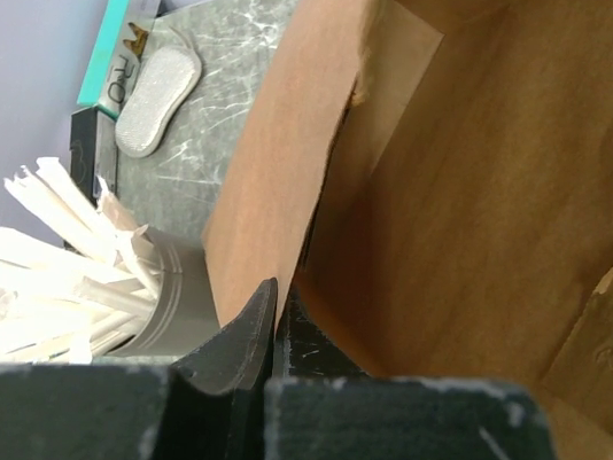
**Question:** Tell me the distance from the viewpoint to the spot at (102, 347). (in m) Number only.
**Answer:** 0.310

**Question:** Camera-wise, the spot at (380, 452) or the spot at (420, 129), which is closer?
**Answer:** spot at (380, 452)

**Question:** delta depth the spot at (13, 73) vs the spot at (243, 242)? (in m) Number only.
**Answer:** 0.325

**Question:** How long would a straight line from the spot at (102, 347) to the spot at (420, 129) be? (in m) Number only.
**Answer:** 0.289

**Question:** Tell me whether the spot at (340, 230) is closer to the camera than the spot at (571, 320). (yes/no)
**Answer:** No.

